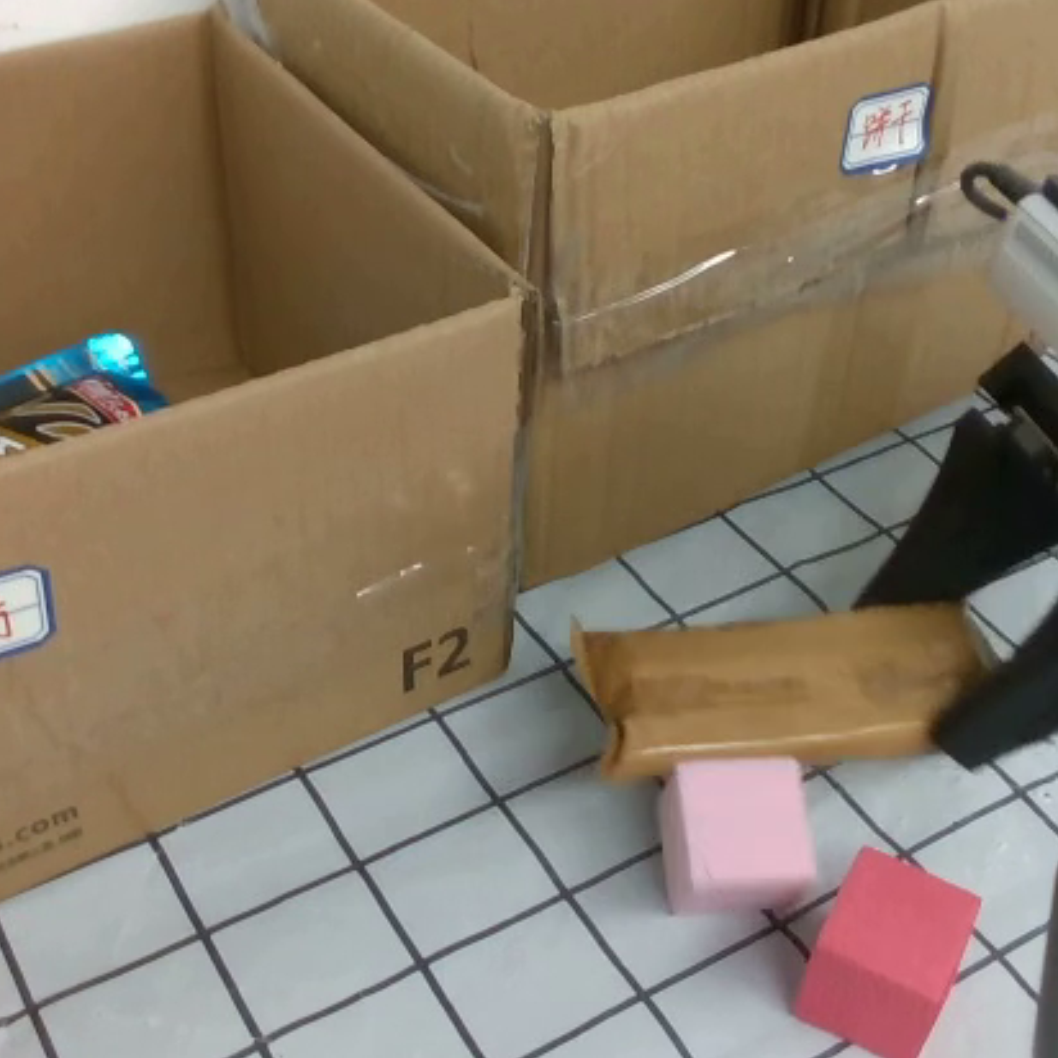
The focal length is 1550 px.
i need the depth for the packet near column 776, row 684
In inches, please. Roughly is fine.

18 in.

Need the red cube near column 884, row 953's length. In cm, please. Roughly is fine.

5 cm.

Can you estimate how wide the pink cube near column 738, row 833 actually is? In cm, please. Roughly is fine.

4 cm.

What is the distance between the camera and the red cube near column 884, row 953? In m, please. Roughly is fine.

0.40 m.

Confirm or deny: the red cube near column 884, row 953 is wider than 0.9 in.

Yes.

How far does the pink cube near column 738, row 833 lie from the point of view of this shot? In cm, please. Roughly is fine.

43 cm.

